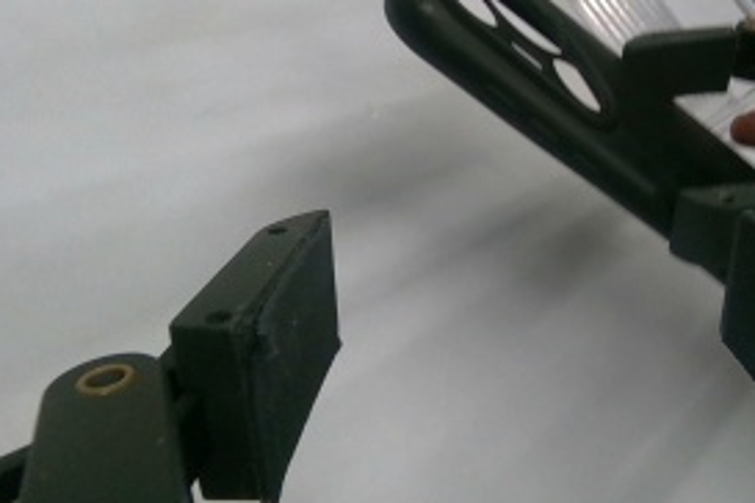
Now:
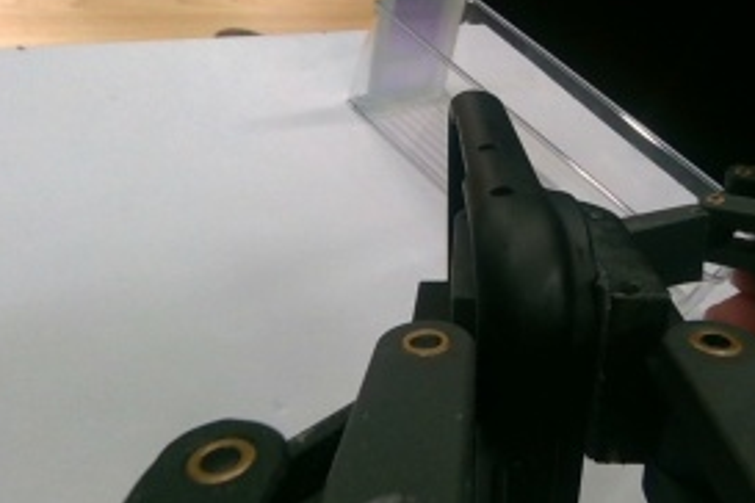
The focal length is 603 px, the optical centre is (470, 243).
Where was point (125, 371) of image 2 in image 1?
[228, 47]
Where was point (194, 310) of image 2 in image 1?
[288, 2]
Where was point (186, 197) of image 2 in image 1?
out of view
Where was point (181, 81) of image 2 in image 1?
out of view
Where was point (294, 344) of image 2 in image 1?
[384, 58]
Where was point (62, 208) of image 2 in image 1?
out of view
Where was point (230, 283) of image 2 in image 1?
out of view
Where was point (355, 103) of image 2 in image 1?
out of view
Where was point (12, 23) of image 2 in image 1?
out of view
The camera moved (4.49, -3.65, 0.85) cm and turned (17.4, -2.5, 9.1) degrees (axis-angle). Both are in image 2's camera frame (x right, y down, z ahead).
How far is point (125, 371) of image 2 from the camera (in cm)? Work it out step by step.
Match in image 1: (228, 47)
Lens distortion: small
With the camera's turn undone = (228, 47) rotated by (-17.4, 2.5, -9.1) degrees = (255, 273)
Disparity in x = 255 - 125 = 130 px
Pixels from centre = 255 - 470 = -215 px
Depth = (focal length · move right - pixels from centre · move ahead) / disparity = (603 · 4.49 - (-215) · 0.85) / 130 = (2707.47 - (-182.75)) / 130 = 2890.22 / 130 = 22.2 cm
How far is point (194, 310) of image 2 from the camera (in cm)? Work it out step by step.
Match in image 1: (288, 2)
Lens distortion: small
With the camera's turn undone = (288, 2) rotated by (-17.4, 2.5, -9.1) degrees = (308, 224)
Disparity in x = 308 - 194 = 114 px
Pixels from centre = 308 - 470 = -162 px
Depth = (focal length · move right - pixels from centre · move ahead) / disparity = (603 · 4.49 - (-162) · 0.85) / 114 = (2707.47 - (-137.7)) / 114 = 2845.17 / 114 = 25.0 cm
